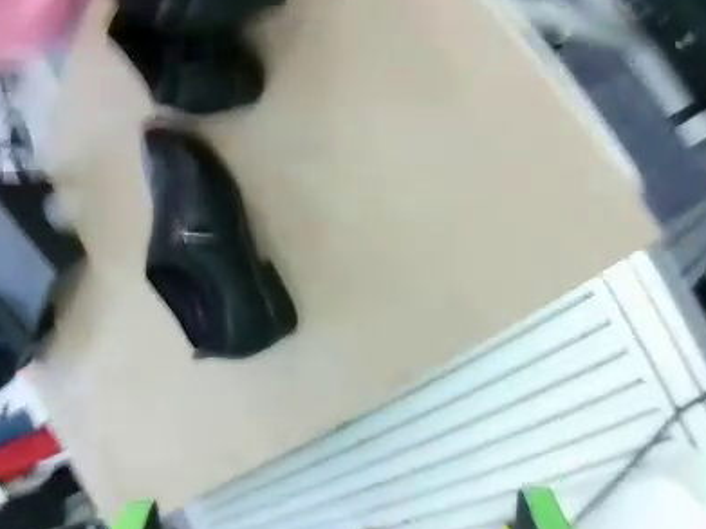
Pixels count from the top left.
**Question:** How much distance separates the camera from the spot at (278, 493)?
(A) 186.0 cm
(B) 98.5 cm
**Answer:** (B)

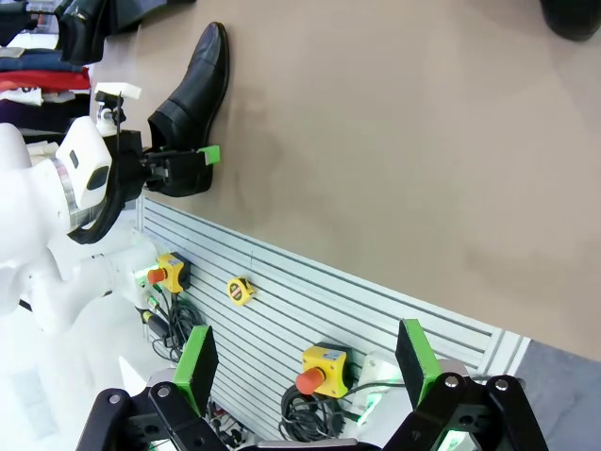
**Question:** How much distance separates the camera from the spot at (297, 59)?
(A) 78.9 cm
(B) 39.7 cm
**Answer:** (B)

